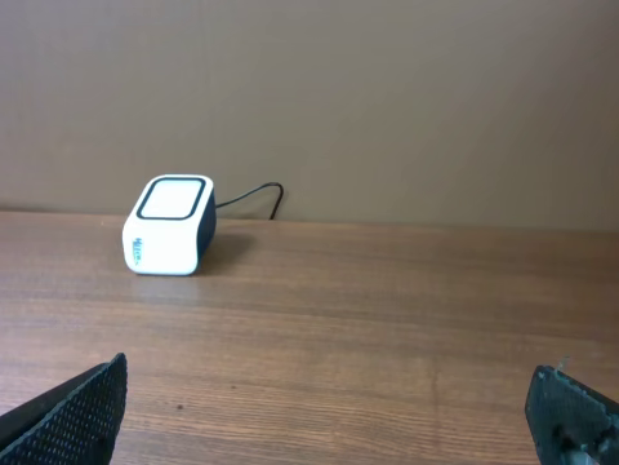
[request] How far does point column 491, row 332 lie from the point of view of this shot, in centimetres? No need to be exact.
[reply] I'd say 40 cm.
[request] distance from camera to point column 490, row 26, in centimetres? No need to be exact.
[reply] Close to 50 cm.
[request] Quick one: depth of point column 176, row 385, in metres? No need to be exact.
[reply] Close to 0.35 m.
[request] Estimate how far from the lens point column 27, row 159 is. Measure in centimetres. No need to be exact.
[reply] 67 cm.
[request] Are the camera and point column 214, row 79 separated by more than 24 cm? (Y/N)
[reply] Y
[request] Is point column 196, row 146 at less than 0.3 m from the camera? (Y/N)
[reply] N
